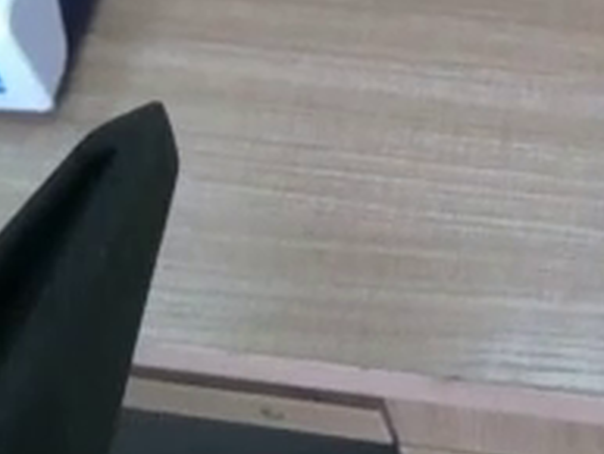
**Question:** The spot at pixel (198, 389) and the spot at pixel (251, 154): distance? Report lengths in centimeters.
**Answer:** Around 13cm.

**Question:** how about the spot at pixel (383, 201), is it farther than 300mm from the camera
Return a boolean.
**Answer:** True

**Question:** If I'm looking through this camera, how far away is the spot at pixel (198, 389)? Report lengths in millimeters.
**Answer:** Around 492mm.

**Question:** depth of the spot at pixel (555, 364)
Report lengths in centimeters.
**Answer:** Around 37cm.

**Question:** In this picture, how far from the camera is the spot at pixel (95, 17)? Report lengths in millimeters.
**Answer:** Around 476mm.

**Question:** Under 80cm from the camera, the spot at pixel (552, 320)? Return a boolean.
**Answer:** True

